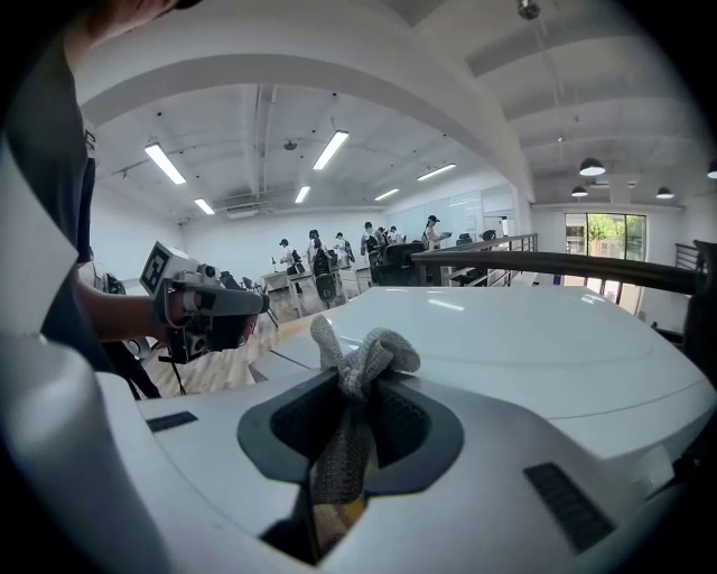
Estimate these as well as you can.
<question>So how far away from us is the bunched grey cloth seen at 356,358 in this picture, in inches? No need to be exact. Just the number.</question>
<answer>4</answer>
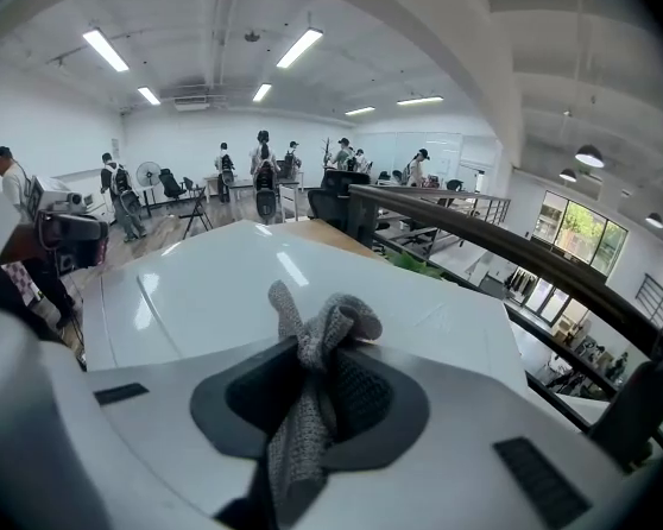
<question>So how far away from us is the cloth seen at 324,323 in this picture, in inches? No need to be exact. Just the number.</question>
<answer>4</answer>
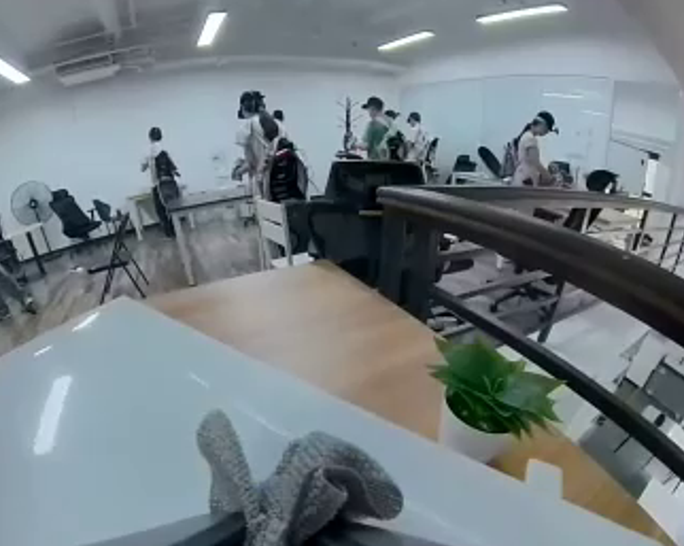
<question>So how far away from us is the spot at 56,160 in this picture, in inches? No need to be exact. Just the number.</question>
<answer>163</answer>
